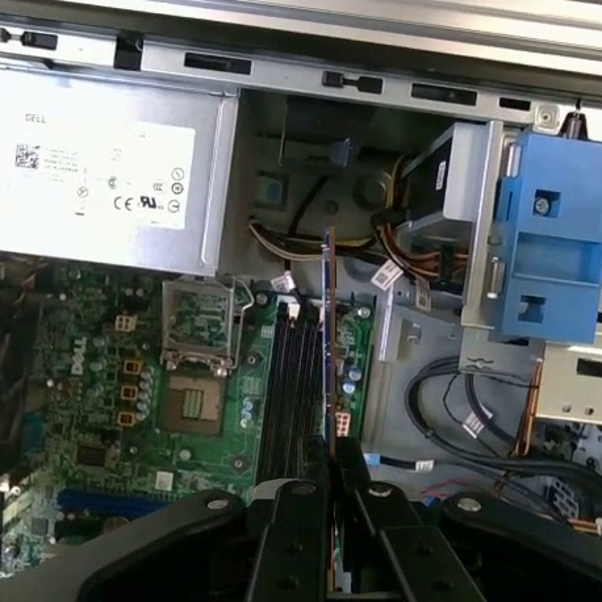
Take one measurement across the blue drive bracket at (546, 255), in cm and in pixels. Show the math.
Physical size ≈ 8.2 cm
Opposite edges: (535, 338), (563, 138)
Size in the image = √((563 − 535)² + (338 − 138)²) = 202 px
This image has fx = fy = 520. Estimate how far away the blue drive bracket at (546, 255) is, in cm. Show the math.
Distance from the camera = focal length × physical size / size in the image = 520 × 8.2 / 202 = 21.1 cm
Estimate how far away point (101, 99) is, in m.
0.217
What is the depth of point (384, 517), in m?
0.105
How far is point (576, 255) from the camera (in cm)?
21.5
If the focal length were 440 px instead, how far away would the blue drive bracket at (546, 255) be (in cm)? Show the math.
Distance from the camera = focal length × physical size / size in the image = 440 × 8.2 / 202 = 17.9 cm
